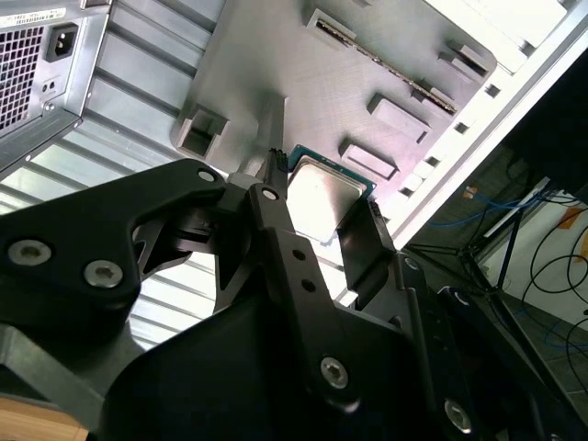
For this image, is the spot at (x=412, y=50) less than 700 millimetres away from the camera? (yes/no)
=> Yes
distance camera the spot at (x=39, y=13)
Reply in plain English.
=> Somewhere near 190 millimetres.
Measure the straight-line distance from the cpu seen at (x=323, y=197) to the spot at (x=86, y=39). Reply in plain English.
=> Approximately 256 millimetres.
